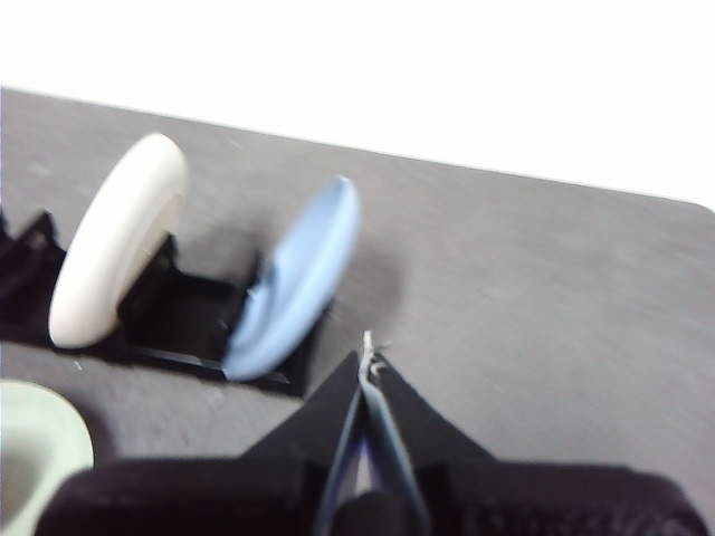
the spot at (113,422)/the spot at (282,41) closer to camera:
The spot at (113,422).
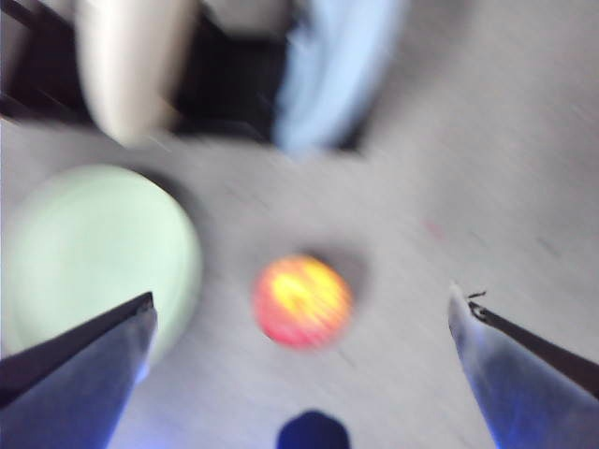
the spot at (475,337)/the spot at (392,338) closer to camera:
The spot at (475,337).
